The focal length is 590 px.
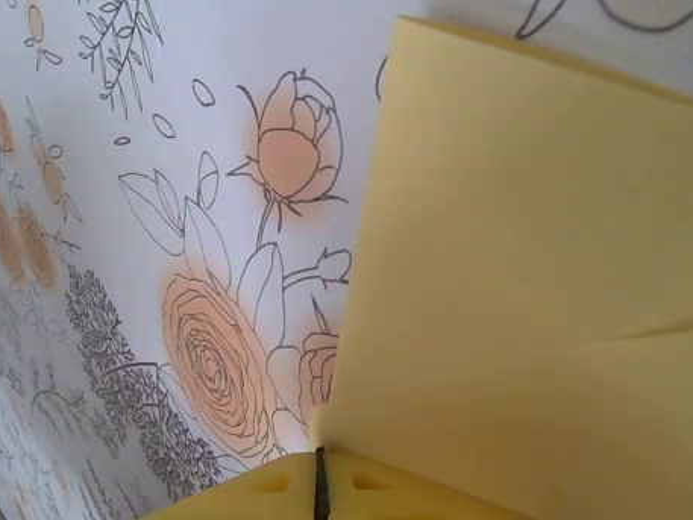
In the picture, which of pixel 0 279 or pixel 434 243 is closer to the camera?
pixel 434 243

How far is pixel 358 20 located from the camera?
0.065 m

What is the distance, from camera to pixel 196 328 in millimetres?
118

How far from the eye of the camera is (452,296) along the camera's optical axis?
6.5 cm

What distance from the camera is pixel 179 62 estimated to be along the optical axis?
93mm

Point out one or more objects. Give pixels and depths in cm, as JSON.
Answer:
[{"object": "paper", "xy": [555, 238], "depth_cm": 5.5}]

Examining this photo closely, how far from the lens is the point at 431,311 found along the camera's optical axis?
6.8 cm

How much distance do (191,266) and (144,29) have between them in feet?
0.139

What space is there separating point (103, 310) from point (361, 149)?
112 mm

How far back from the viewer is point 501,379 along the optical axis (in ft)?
0.211

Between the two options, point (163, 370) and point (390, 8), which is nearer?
point (390, 8)

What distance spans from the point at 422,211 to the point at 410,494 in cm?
3.6

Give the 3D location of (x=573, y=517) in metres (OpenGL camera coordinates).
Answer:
(0.024, -0.027, -0.064)

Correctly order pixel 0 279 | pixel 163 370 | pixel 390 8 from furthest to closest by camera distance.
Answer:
pixel 0 279 → pixel 163 370 → pixel 390 8

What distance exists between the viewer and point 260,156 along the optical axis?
0.085 meters

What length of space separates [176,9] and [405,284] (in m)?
0.056

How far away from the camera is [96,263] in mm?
150

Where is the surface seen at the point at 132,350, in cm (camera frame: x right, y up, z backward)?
(-5.5, -2.3, -14.9)
